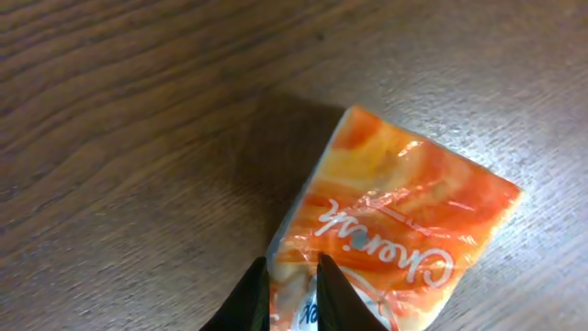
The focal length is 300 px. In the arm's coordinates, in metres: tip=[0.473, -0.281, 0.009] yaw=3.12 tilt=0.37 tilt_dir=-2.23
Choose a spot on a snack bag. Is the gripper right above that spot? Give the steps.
Snack bag: at (401, 208)
Where the gripper would land: (292, 271)
Error right in the picture ≈ 0.031 m
Error up in the picture ≈ 0.023 m
Picture right, in the arm's axes = (cos(yaw), sin(yaw)) = (cos(3.12), sin(3.12)) = (-1.000, 0.022)
Picture up, in the arm's axes = (-sin(yaw), cos(yaw)) = (-0.022, -1.000)
Move = error right * picture right + error up * picture up = 0.031 * (-1.000, 0.022) + 0.023 * (-0.022, -1.000) = (-0.032, -0.022) m
Goal = tip + move = (0.473, -0.281) + (-0.032, -0.022) = (0.441, -0.303) m
Distance to move = sqrt((-0.032)^2 + (-0.022)^2) = 0.039 m
Lined up (within 0.02 m)? 0.039 >= 0.02, so no
